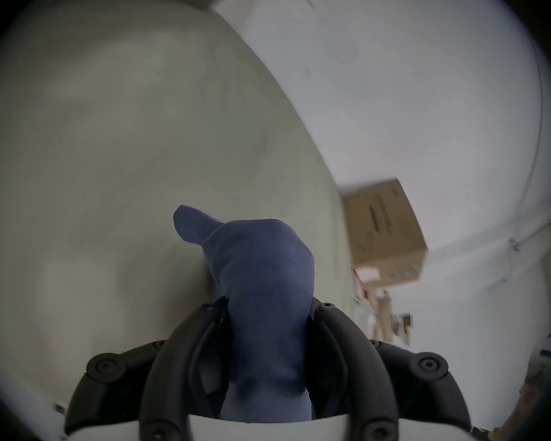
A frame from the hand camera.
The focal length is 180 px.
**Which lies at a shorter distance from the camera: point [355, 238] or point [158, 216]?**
point [158, 216]

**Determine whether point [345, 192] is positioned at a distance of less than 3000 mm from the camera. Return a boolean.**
true

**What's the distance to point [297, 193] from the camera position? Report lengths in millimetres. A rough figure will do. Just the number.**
498

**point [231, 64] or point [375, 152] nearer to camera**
point [231, 64]

